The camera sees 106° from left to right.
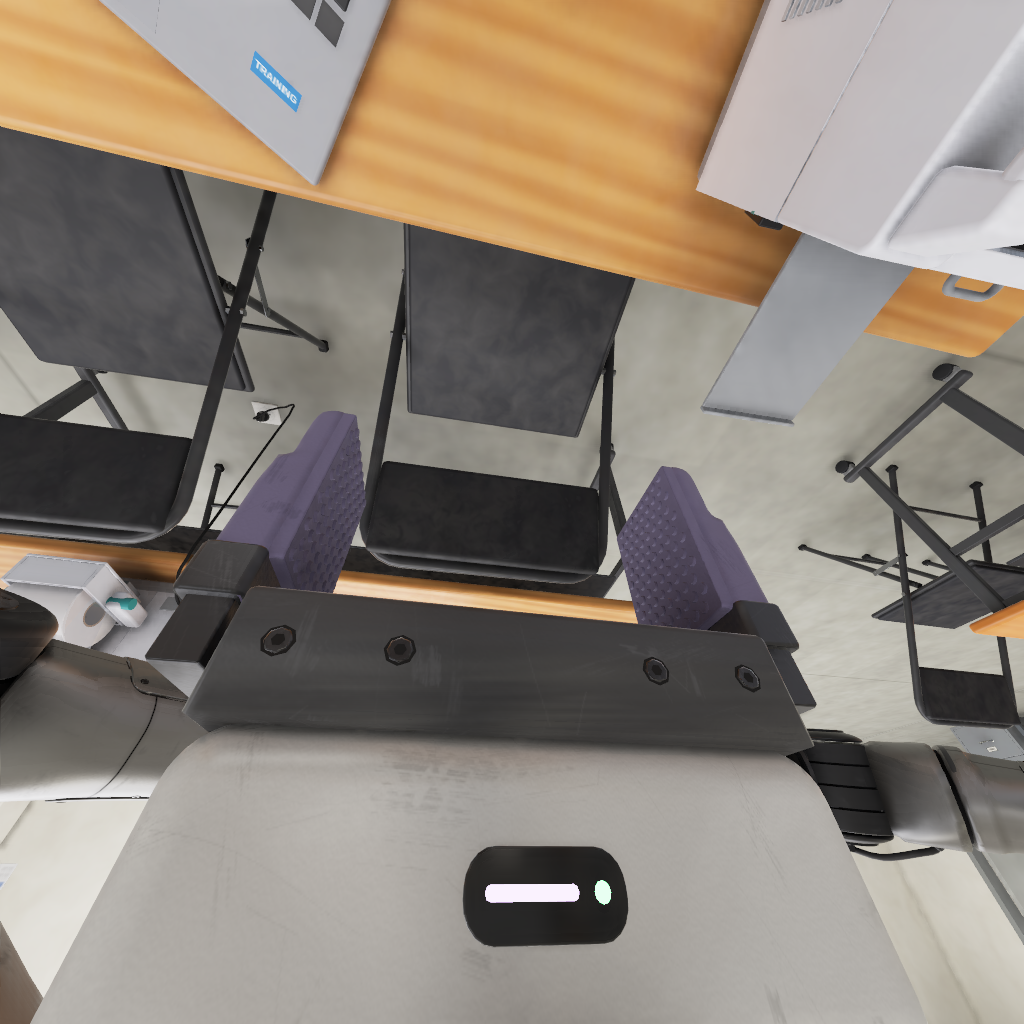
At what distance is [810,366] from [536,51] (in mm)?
401

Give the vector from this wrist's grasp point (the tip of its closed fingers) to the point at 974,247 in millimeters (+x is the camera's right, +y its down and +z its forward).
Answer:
(190, -98, 25)

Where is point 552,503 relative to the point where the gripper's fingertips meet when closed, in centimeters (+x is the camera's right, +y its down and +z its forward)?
(7.7, -0.7, 58.1)

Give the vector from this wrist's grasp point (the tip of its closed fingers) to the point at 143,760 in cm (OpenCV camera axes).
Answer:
(-19.6, 14.3, 7.4)

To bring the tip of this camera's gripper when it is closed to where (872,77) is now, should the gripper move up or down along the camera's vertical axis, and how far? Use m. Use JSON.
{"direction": "up", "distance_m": 0.201}

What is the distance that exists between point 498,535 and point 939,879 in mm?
7870

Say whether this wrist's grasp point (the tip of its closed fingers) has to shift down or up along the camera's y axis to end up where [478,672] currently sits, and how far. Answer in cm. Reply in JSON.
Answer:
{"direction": "down", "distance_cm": 3.4}

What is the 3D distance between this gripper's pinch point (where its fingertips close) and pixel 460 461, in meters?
1.413

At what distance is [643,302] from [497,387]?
613 millimetres

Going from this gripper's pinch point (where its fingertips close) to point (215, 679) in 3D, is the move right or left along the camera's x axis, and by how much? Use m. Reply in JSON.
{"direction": "left", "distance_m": 0.039}

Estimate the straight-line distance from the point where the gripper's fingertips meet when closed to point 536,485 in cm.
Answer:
59.2

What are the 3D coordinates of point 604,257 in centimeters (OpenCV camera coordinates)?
(9.8, -27.1, 40.7)

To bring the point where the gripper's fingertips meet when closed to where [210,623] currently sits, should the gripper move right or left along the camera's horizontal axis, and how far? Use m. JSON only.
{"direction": "left", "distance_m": 0.048}

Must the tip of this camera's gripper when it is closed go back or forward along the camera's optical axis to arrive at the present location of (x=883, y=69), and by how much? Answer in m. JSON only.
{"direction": "forward", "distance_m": 0.049}

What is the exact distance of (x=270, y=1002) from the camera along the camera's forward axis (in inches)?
1.37

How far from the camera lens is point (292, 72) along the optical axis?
0.305 meters

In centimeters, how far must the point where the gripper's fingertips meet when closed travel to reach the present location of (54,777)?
26.2

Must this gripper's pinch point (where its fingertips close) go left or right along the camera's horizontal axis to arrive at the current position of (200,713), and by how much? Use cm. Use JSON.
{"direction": "left", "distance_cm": 3.8}

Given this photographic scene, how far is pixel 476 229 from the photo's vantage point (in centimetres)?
38.9

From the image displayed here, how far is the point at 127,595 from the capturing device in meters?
0.710
